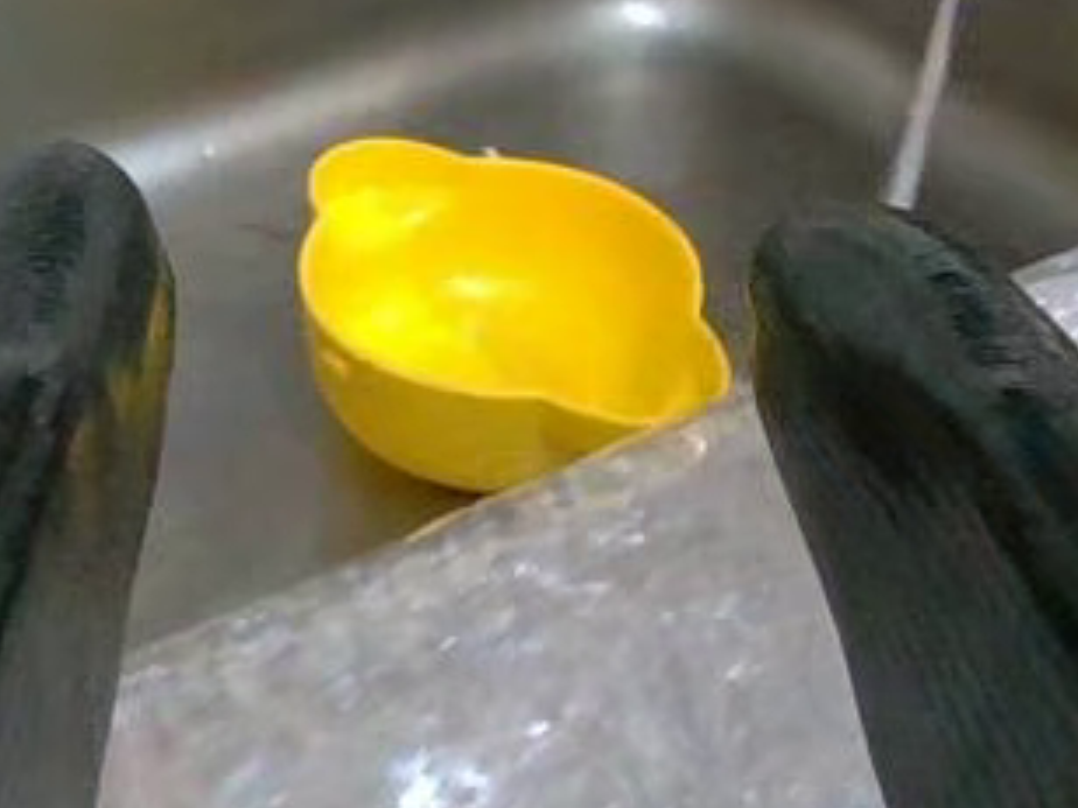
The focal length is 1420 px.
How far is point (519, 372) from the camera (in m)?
0.395
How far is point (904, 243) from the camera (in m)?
0.094
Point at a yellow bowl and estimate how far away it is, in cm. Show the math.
Pixel: (498, 306)
Edges: (311, 350), (687, 239)
Apparent span = sqrt((687 - 311)^2 + (350 - 239)^2) = 392 px
Actual span: about 11.0 cm
Distance = focal length * actual span / apparent span = 1420 * 11.0 / 392 = 39.8 cm
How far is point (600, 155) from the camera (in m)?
0.507
